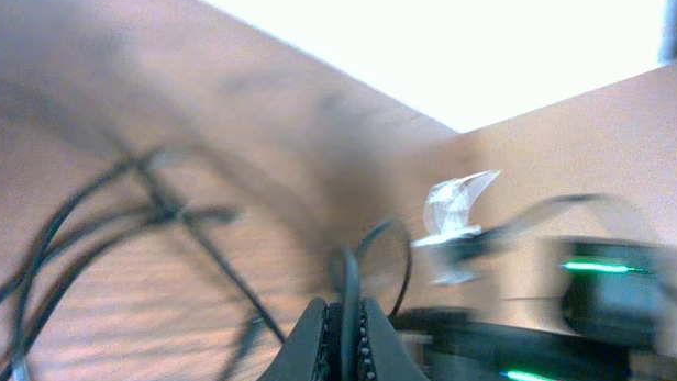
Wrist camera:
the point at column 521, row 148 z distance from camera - 80 cm
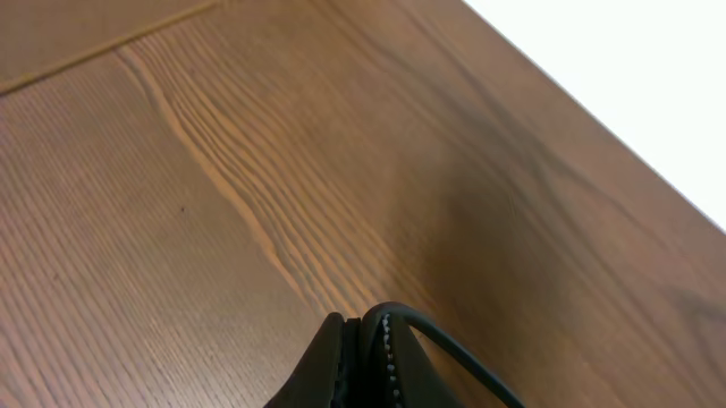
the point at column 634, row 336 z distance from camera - 31 cm
